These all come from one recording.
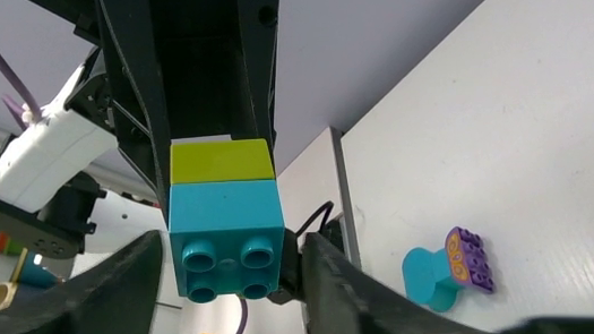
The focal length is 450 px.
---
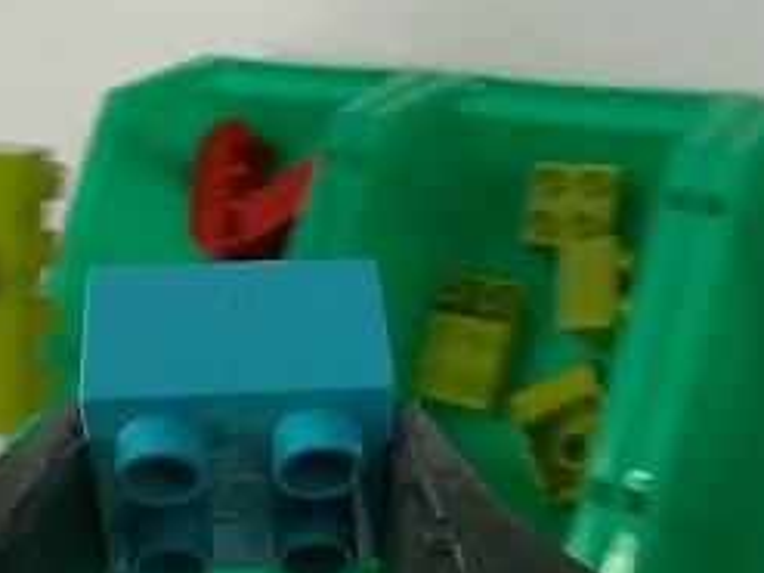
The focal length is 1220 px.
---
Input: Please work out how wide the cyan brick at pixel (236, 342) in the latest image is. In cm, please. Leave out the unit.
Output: 3.3
